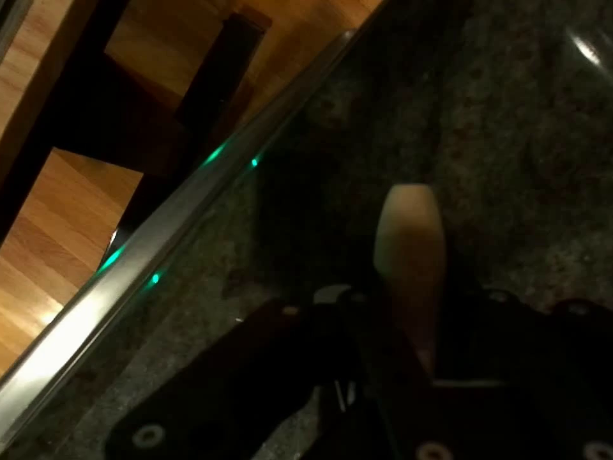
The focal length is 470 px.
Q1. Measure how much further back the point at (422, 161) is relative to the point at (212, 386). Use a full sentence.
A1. Measured from the camera, the point at (422, 161) sits behind the point at (212, 386) by 8.7 centimetres.

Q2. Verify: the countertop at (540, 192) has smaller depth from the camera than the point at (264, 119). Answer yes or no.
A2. Yes.

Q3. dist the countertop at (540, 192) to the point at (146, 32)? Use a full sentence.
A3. The distance of the countertop at (540, 192) from the point at (146, 32) is about 104.2 centimetres.

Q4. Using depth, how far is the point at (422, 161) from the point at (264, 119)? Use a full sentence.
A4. As the crow flies, the point at (422, 161) to the point at (264, 119) is 8.2 centimetres.

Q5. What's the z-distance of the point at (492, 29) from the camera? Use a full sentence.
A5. From the lens, the point at (492, 29) is about 17.9 centimetres away.

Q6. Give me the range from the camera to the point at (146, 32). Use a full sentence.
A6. As far as I can tell, the point at (146, 32) is 103.1 centimetres from the camera.

